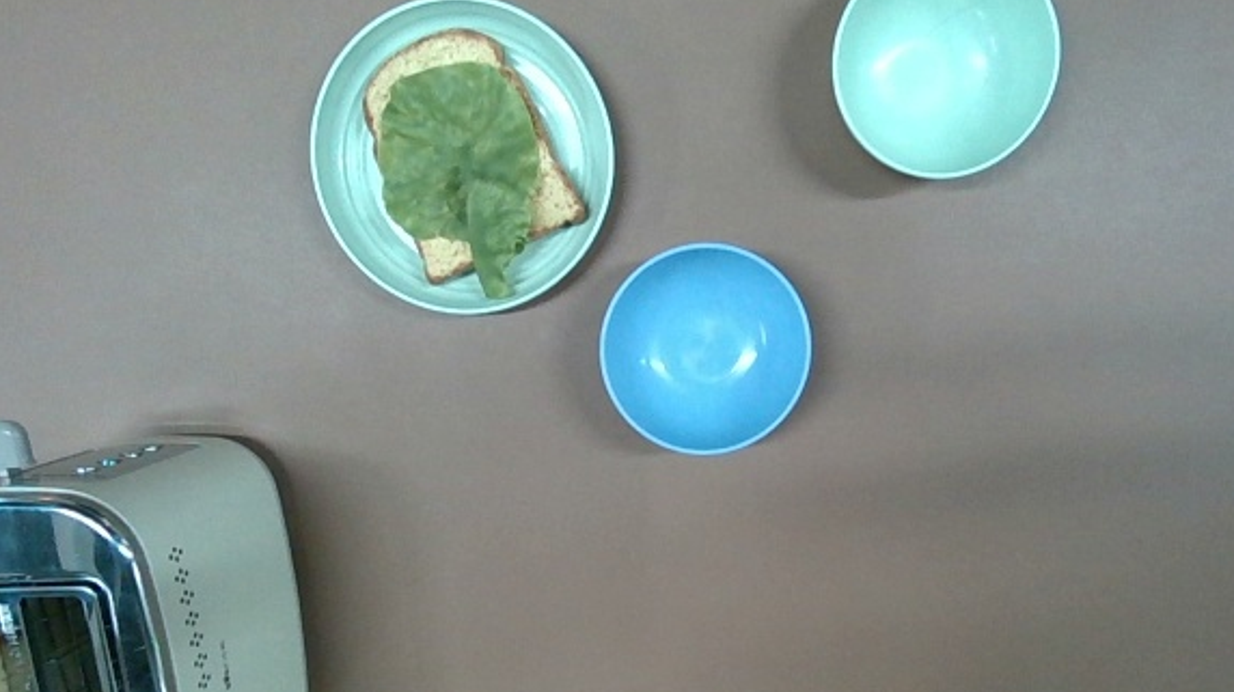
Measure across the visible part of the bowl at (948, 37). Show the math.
Physical size ≈ 13.3 cm
Opposite edges: (833, 58), (1058, 58)
Apparent size = 1058 - 833 = 225 px
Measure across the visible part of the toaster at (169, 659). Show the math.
Physical size ≈ 18.0 cm
Opposite edges: (16, 659), (303, 659)
Apparent size = 303 - 16 = 287 px
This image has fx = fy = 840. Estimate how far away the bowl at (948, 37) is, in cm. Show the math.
Depth = focal length * physical size / apparent size = 840 * 13.3 / 225 = 49.7 cm
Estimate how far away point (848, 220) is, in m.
0.568
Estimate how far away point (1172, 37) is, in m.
0.537
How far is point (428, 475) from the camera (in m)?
0.612
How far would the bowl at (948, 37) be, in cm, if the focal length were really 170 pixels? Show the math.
Depth = focal length * physical size / apparent size = 170 * 13.3 / 225 = 10.0 cm
